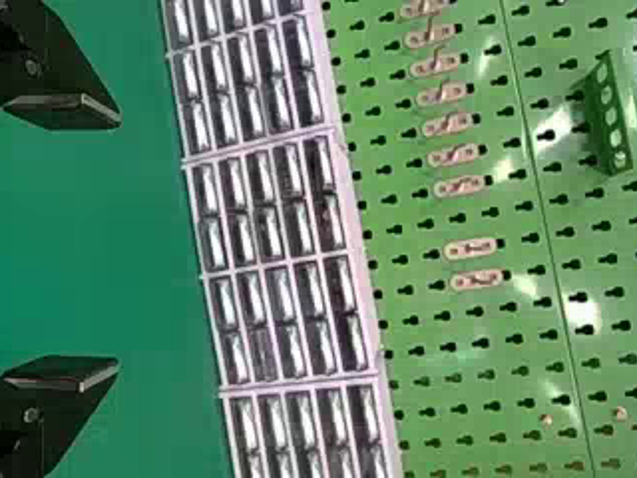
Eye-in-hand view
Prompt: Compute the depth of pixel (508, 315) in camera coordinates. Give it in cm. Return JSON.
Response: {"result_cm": 67.0}

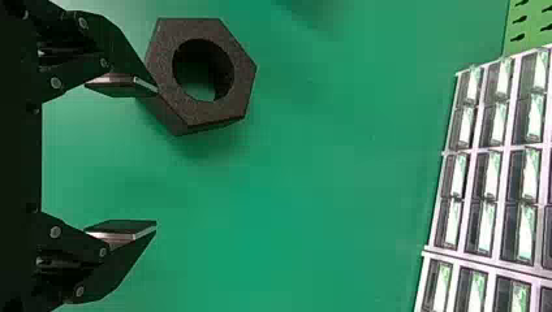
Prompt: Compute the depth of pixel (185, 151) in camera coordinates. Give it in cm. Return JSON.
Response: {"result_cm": 25.9}

